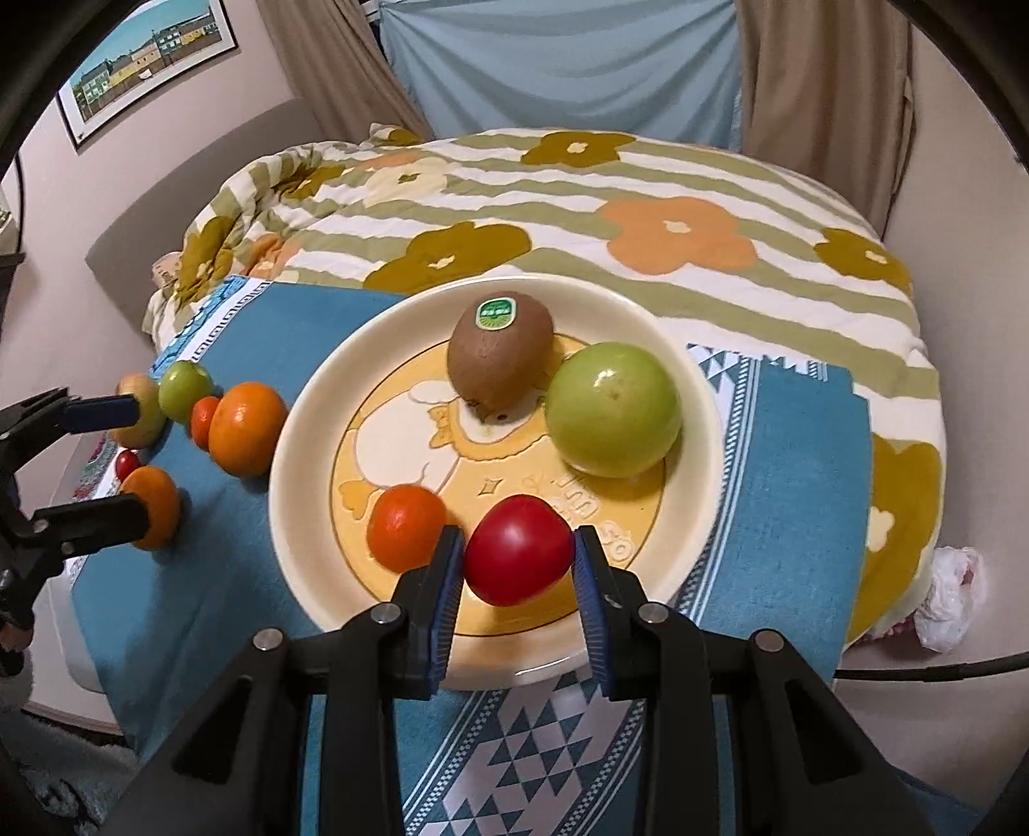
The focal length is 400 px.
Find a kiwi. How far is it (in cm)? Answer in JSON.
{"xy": [500, 361], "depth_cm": 17.2}
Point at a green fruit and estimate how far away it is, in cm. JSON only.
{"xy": [613, 409], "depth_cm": 13.3}
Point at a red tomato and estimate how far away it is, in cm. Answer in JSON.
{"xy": [518, 558], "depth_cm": 10.5}
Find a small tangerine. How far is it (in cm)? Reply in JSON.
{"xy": [407, 528], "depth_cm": 13.5}
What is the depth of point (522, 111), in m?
1.08
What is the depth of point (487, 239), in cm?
61.7
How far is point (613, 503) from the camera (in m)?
0.16
